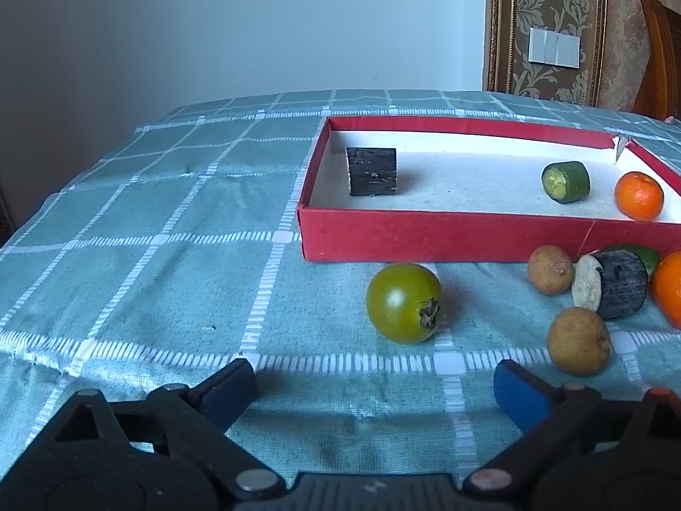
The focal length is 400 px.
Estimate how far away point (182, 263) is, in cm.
22.6
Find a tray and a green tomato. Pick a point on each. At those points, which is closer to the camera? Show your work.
Tray: at (471, 198), depth ≈ 28.6 cm
Green tomato: at (405, 295), depth ≈ 16.1 cm
Comparison: 16.1 < 28.6
Closer: green tomato
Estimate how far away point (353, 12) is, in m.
0.743
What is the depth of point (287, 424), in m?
0.141
